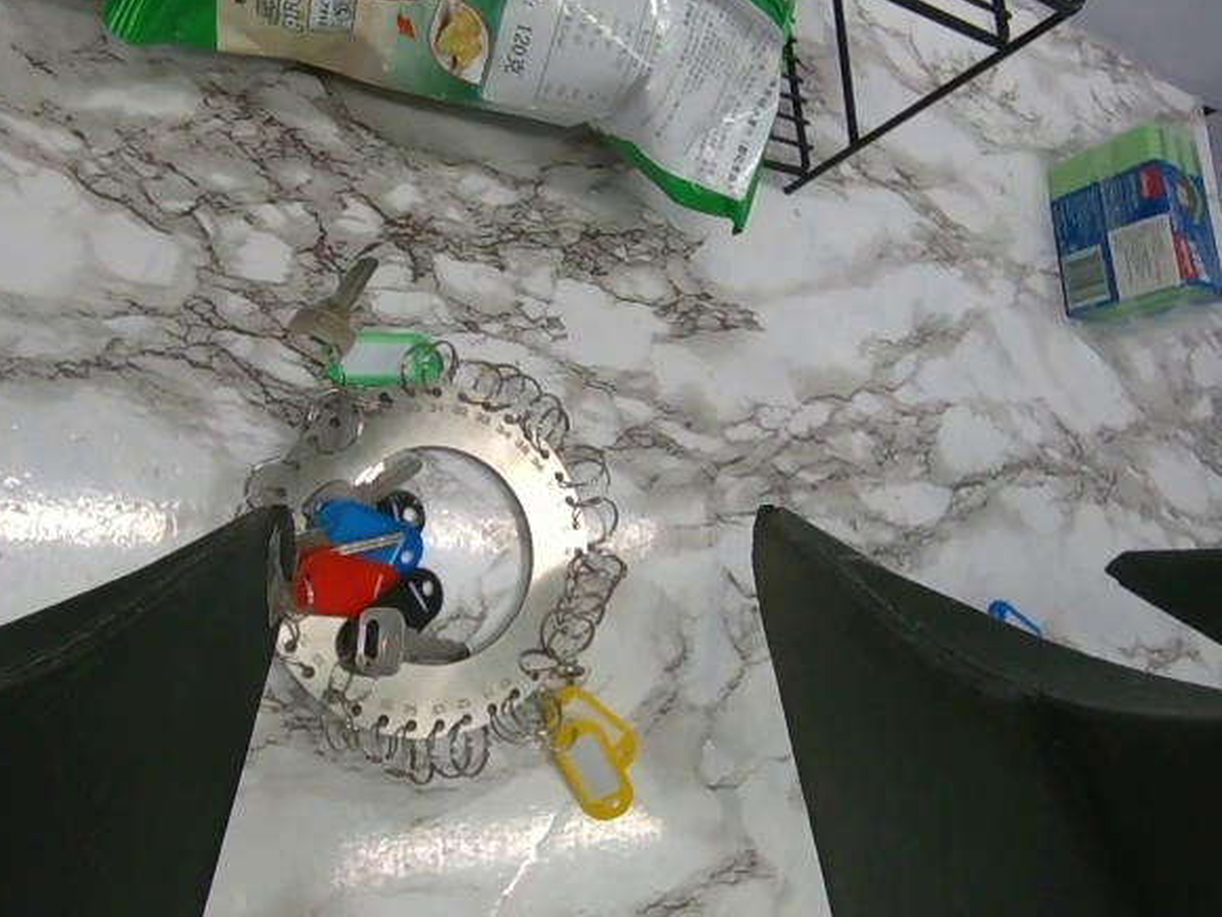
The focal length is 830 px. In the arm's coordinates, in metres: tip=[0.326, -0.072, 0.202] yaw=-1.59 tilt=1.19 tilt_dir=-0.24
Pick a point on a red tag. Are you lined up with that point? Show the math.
Red tag: at (335, 585)
Spot straight below the gripper: (318, 581)
Error right in the picture ≈ 0.007 m
Error up in the picture ≈ -0.002 m
Picture right, in the arm's axes = (cos(yaw), sin(yaw)) = (cos(-1.59), sin(-1.59)) = (-0.019, -1.000)
Picture up, in the arm's axes = (-sin(yaw), cos(yaw)) = (1.000, -0.019)
Move = error right × picture right + error up × picture up = 0.007 × (-0.019, -1.000) + (-0.002) × (1.000, -0.019) = (-0.002, -0.007) m
Goal = tip + move = (0.326, -0.072) + (-0.002, -0.007) = (0.324, -0.079) m
Length of the move = √((-0.002)² + (-0.007)²) = 0.007 m
Lined up (within 0.02 m)? 0.007 < 0.02, so yes
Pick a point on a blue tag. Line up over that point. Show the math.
Blue tag: at (345, 522)
Spot straight below the gripper: (318, 581)
Error right in the picture ≈ 0.010 m
Error up in the picture ≈ 0.022 m
Picture right, in the arm's axes = (cos(yaw), sin(yaw)) = (cos(-1.59), sin(-1.59)) = (-0.019, -1.000)
Picture up, in the arm's axes = (-sin(yaw), cos(yaw)) = (1.000, -0.019)
Move = error right × picture right + error up × picture up = 0.010 × (-0.019, -1.000) + 0.022 × (1.000, -0.019) = (0.022, -0.010) m
Goal = tip + move = (0.326, -0.072) + (0.022, -0.010) = (0.348, -0.082) m
Length of the move = √(0.022² + (-0.010)²) = 0.024 m
Lined up already (within 0.02 m)? 0.024 ≥ 0.02, so no
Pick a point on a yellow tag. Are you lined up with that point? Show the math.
Yellow tag: at (602, 789)
Spot straight below the gripper: (318, 581)
Error right in the picture ≈ 0.129 m
Error up in the picture ≈ -0.083 m
Picture right, in the arm's axes = (cos(yaw), sin(yaw)) = (cos(-1.59), sin(-1.59)) = (-0.019, -1.000)
Picture up, in the arm's axes = (-sin(yaw), cos(yaw)) = (1.000, -0.019)
Move = error right × picture right + error up × picture up = 0.129 × (-0.019, -1.000) + (-0.083) × (1.000, -0.019) = (-0.085, -0.127) m
Goal = tip + move = (0.326, -0.072) + (-0.085, -0.127) = (0.241, -0.199) m
Length of the move = √((-0.085)² + (-0.127)²) = 0.153 m
Lined up (within 0.02 m)? 0.153 ≥ 0.02, so no
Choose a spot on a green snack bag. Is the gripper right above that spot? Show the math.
Green snack bag: at (640, 32)
Spot straight below the gripper: (318, 581)
Error right in the picture ≈ 0.088 m
Error up in the picture ≈ 0.202 m
Picture right, in the arm's axes = (cos(yaw), sin(yaw)) = (cos(-1.59), sin(-1.59)) = (-0.019, -1.000)
Picture up, in the arm's axes = (-sin(yaw), cos(yaw)) = (1.000, -0.019)
Move = error right × picture right + error up × picture up = 0.088 × (-0.019, -1.000) + 0.202 × (1.000, -0.019) = (0.200, -0.092) m
Goal = tip + move = (0.326, -0.072) + (0.200, -0.092) = (0.526, -0.164) m
Length of the move = √(0.200² + (-0.092)²) = 0.220 m
Lined up (within 0.02 m)? 0.220 ≥ 0.02, so no
